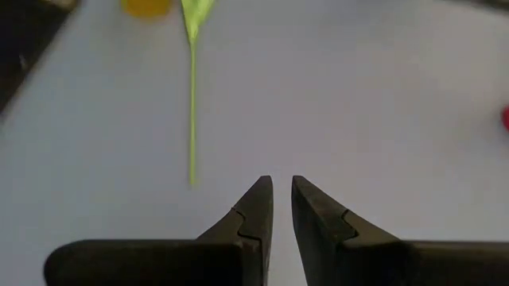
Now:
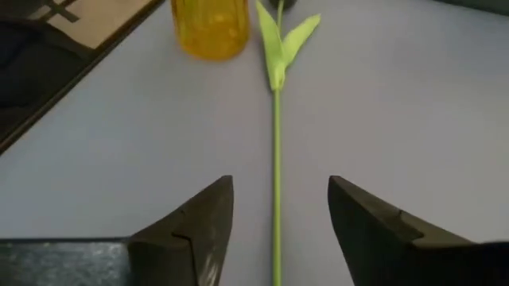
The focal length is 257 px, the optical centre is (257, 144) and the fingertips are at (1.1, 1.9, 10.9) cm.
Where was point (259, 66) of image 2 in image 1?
[181, 25]
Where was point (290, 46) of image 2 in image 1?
[204, 7]
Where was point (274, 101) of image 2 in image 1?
[191, 55]
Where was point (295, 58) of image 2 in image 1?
[207, 15]
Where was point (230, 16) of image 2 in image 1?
out of view
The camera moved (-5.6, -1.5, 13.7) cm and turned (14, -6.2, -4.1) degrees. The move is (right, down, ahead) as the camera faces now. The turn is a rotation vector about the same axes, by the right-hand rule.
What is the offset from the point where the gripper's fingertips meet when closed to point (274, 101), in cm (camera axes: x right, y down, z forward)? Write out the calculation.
Match in image 1: (191, 55)
Lens distortion: small
Without the rotation = (191, 55) rotated by (-14, 6.2, 4.1) degrees = (227, 119)
Disparity in x = 227 - 274 = -47 px
Pixels from centre = 227 - 257 = -30 px
Depth = (focal length × move right - pixels from centre × move ahead) / disparity = (257 × (-5.6) - (-30) × 13.7) / (-47) = (-1439.2 - (-411)) / (-47) = -1028.2 / (-47) = 21.9 cm
Right of the camera = (x - centre x) × depth / focal length = (274 - 257) × 21.9 / 257 = 1.4 cm
Down from the camera = (y - centre y) × depth / focal length = (101 - 144) × 21.9 / 257 = -3.7 cm
Offset = (right, down, depth) - fingertips = (1.4, -3.7, 21.9) - (1.1, 1.9, 10.9) = (0.3, -5.6, 11.0) cm
Would the fingertips close on that exact spot? no
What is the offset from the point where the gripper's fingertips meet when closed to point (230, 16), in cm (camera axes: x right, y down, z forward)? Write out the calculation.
Match in image 1: out of view, so can't triangulate
Estimated depth ≈ 20.9 cm
Right of the camera = (x - centre x) × depth / focal length = (230 - 257) × 20.9 / 257 = -2.2 cm
Down from the camera = (y - centre y) × depth / focal length = (16 - 144) × 20.9 / 257 = -10.4 cm
Offset = (right, down, depth) - fingertips = (-2.2, -10.4, 20.9) - (1.1, 1.9, 10.9) = (-3.3, -12.3, 10.0) cm
Would the fingertips close on that exact spot? no
